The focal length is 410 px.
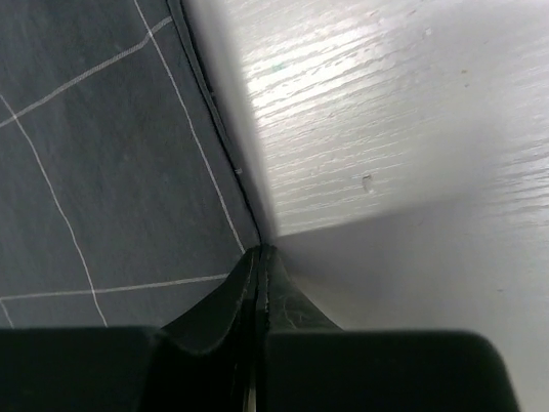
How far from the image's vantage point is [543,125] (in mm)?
99

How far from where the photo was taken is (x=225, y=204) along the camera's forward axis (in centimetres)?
14.9

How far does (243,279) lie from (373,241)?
0.151 ft

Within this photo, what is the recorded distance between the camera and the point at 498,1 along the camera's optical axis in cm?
9.4

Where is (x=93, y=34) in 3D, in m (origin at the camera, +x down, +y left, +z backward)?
(-0.062, 0.065, -0.145)

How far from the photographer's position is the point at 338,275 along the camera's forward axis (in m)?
0.140

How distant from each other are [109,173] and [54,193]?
0.041 metres

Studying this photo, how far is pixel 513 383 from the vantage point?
12.6cm

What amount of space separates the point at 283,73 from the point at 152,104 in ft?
0.170

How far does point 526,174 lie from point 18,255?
9.50 inches

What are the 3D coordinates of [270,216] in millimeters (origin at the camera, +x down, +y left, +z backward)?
(4, 1, -144)

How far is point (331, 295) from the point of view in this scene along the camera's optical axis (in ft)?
0.474

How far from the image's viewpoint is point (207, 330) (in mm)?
76

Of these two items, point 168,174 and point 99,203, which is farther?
point 99,203

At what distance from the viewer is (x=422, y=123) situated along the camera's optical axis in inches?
4.39

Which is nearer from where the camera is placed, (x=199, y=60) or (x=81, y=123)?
(x=199, y=60)

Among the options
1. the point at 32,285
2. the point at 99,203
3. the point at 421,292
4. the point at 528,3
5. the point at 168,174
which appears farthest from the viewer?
the point at 32,285

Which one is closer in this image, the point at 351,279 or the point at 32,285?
the point at 351,279

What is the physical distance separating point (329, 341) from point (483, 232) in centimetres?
9.8

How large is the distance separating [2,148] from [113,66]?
8.9cm

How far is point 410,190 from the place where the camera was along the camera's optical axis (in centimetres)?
11.9

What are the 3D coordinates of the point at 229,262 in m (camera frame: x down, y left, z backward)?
(0.022, 0.017, -0.158)

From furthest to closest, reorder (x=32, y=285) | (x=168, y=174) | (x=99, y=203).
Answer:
(x=32, y=285) > (x=99, y=203) > (x=168, y=174)
